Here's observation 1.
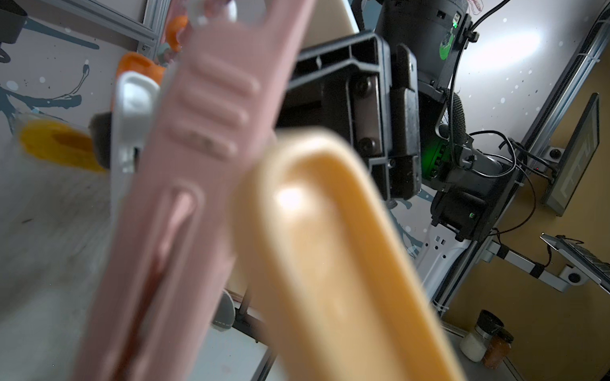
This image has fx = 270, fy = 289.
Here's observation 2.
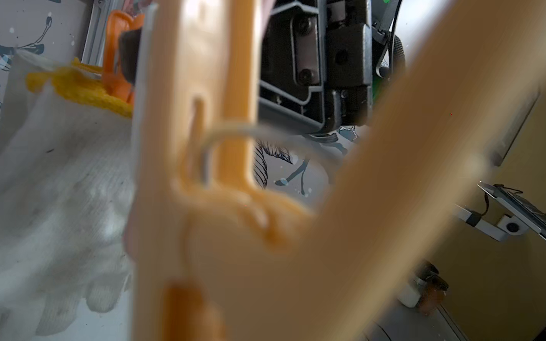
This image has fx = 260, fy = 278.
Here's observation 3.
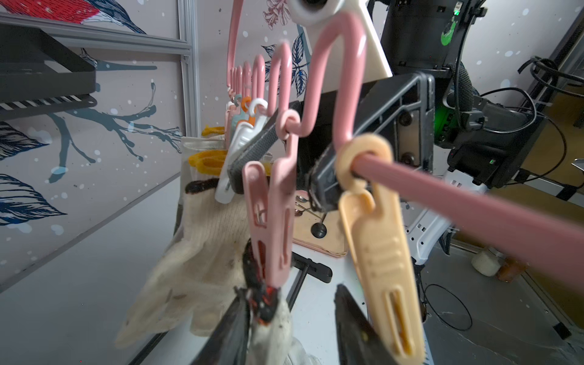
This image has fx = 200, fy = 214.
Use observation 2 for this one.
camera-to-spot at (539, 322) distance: 109.5cm
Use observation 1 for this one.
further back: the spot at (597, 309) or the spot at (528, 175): the spot at (597, 309)
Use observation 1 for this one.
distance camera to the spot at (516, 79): 66.7cm
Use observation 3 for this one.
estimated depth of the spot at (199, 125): 83.1cm
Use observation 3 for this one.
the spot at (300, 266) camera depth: 54.5cm
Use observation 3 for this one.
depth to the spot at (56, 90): 29.9cm
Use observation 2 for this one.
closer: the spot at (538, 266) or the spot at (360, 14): the spot at (360, 14)
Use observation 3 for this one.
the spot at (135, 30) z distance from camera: 54.9cm
